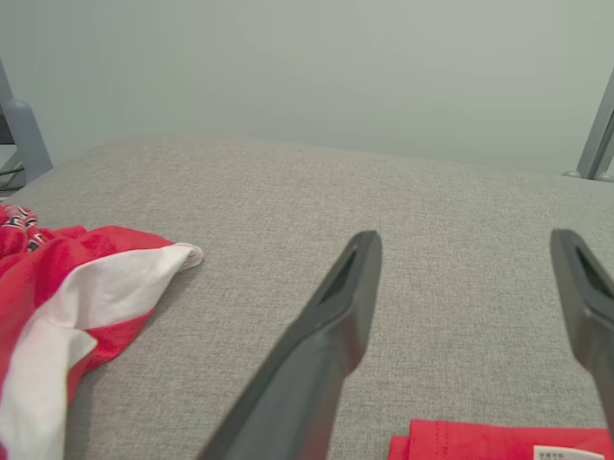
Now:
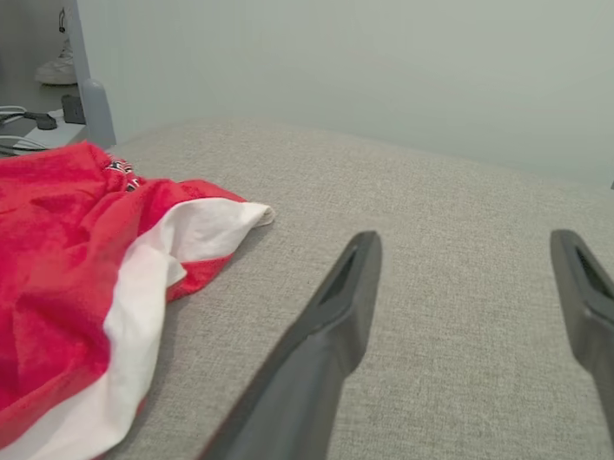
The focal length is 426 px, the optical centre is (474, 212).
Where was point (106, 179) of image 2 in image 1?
[1, 240]
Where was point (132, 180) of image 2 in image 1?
[34, 236]
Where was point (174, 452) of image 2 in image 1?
out of view
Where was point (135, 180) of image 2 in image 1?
[39, 234]
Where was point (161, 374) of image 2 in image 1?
out of view
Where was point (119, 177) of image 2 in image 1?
[18, 235]
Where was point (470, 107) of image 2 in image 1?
[425, 98]
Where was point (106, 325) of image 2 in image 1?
out of view
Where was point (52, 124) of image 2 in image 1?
out of view
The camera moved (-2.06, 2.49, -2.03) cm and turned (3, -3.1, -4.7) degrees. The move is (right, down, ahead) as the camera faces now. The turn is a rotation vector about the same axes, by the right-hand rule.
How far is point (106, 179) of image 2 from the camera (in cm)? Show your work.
Match in image 1: (1, 240)
Lens distortion: too large to triangulate
Depth by eye ≈ 23.9 cm
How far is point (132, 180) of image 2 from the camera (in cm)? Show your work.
Match in image 1: (34, 236)
Lens distortion: too large to triangulate
Depth by eye ≈ 25.4 cm
